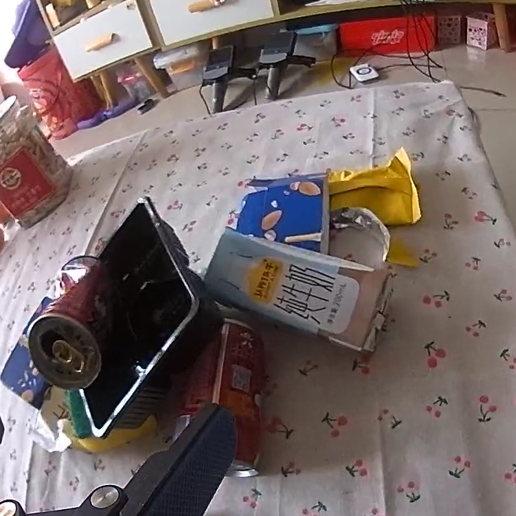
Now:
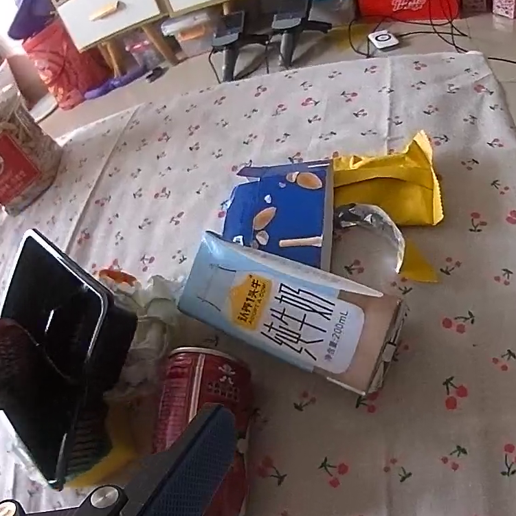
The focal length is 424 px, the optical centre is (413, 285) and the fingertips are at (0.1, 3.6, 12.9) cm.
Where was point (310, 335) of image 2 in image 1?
[315, 304]
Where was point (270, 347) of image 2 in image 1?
[281, 316]
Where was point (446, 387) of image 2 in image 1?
[427, 350]
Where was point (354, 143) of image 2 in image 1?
[344, 160]
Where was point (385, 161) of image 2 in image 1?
[371, 173]
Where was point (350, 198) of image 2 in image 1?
[343, 203]
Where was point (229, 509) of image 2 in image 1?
[243, 460]
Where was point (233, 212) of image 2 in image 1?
[244, 215]
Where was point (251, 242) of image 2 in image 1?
[262, 238]
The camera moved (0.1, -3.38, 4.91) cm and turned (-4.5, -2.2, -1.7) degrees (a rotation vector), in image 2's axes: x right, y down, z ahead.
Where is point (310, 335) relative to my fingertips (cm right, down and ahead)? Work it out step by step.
Same point in image 1: (315, 304)
Lens distortion: small
With the camera's turn undone = (315, 304) rotated by (4.5, 2.2, 1.7) degrees = (332, 268)
Parallax in y = 268 − 335 = -67 px
Pixels from centre = 268 − 285 = -17 px
Depth = (focal length × move down − pixels from centre × move ahead) / parallax = (424 × (-3.38) − (-17) × 4.91) / (-67) = (-1433.12 − (-83.47)) / (-67) = -1349.65 / (-67) = 20.1 cm
Right of the camera = (x − centre x) × depth / focal length = (310 − 413) × 20.1 / 424 = -4.9 cm
Down from the camera = (y − centre y) × depth / focal length = (335 − 285) × 20.1 / 424 = 2.4 cm
Offset = (right, down, depth) − fingertips = (-4.9, 2.4, 20.1) − (0.1, 3.6, 12.9) = (-5.0, -1.2, 7.2) cm
If I closed now, would that point be between the fingertips? no
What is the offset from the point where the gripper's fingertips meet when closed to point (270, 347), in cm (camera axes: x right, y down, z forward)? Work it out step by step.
Same point in image 1: (281, 316)
Lens distortion: small
With the camera's turn undone = (281, 316) rotated by (4.5, 2.2, 1.7) degrees = (299, 279)
Parallax in y = 279 − 347 = -68 px
Pixels from centre = 279 − 285 = -6 px
Depth = (focal length × move down − pixels from centre × move ahead) / parallax = (424 × (-3.38) − (-6) × 4.91) / (-68) = (-1433.12 − (-29.46)) / (-68) = -1403.66 / (-68) = 20.6 cm
Right of the camera ≈ -7.3 cm
Down from the camera ≈ 3.1 cm
Offset = (right, down, depth) − fingertips = (-7.3, 3.1, 20.6) − (0.1, 3.6, 12.9) = (-7.4, -0.5, 7.7) cm
If I closed now, would that point be between the fingertips? no
